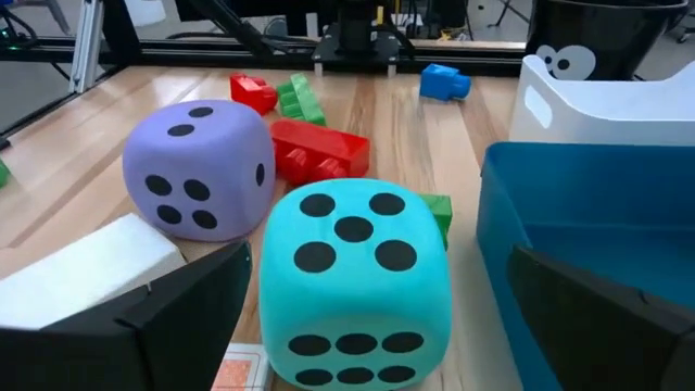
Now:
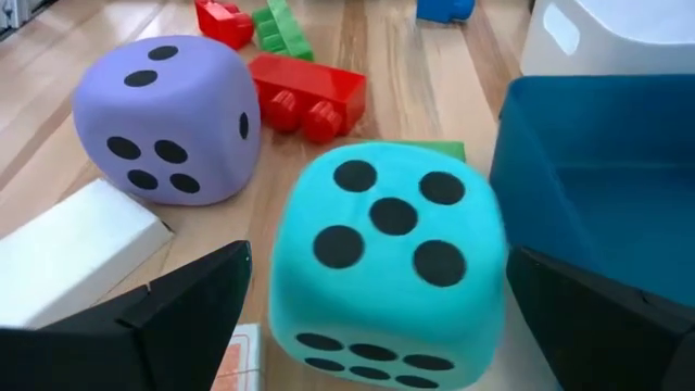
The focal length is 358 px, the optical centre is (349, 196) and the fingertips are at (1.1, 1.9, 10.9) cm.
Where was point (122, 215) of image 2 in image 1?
[146, 244]
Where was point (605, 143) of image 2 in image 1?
[580, 204]
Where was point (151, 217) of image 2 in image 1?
[171, 247]
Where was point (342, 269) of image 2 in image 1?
[319, 273]
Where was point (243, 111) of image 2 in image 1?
[261, 162]
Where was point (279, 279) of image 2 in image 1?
[267, 293]
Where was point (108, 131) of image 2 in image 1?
[148, 170]
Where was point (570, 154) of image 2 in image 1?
[545, 212]
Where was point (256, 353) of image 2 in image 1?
[263, 371]
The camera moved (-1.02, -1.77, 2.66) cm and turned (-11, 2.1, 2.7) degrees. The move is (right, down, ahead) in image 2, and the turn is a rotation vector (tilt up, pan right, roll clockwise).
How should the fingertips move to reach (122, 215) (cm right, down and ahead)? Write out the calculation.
Match in image 1: (146, 244)
Lens distortion: small
Without the rotation = (146, 244) rotated by (11, -2.1, -2.7) degrees = (131, 185)
Shift in y = 185 - 215 = -30 px
Pixels from centre = 185 - 196 = -11 px
Depth = (focal length × move down - pixels from centre × move ahead) / shift = (358 × (-1.77) - (-11) × 2.66) / (-30) = (-633.66 - (-29.26)) / (-30) = -604.4 / (-30) = 20.1 cm
Right of the camera ≈ -12.9 cm
Down from the camera ≈ 1.1 cm
Offset = (right, down, depth) - fingertips = (-12.9, 1.1, 20.1) - (1.1, 1.9, 10.9) = (-14.0, -0.8, 9.2) cm
Between the fingers? no
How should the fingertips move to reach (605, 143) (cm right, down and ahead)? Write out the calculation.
Match in image 1: (580, 204)
Lens distortion: small
Without the rotation = (580, 204) rotated by (11, -2.1, -2.7) degrees = (564, 125)
Shift in x = 564 - 605 = -41 px
Pixels from centre = 564 - 349 = 215 px
Depth = (focal length × move right - pixels from centre × move ahead) / shift = (358 × (-1.02) - 215 × 2.66) / (-41) = (-365.16 - 571.9) / (-41) = -937.06 / (-41) = 22.9 cm
Right of the camera ≈ 16.6 cm
Down from the camera ≈ -3.4 cm
Offset = (right, down, depth) - fingertips = (16.6, -3.4, 22.9) - (1.1, 1.9, 10.9) = (15.5, -5.3, 12.0) cm
Between the fingers? no
